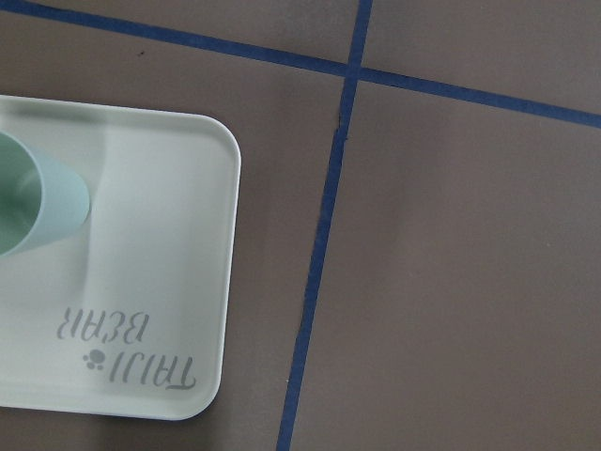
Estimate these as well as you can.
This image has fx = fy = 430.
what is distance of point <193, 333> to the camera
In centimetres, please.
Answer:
32.7 cm
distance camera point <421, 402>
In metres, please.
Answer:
0.339 m
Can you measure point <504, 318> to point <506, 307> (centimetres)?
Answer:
0.8 cm
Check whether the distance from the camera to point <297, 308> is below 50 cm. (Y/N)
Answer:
Y
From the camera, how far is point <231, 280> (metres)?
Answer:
0.330 m
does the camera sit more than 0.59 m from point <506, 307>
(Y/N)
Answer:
N
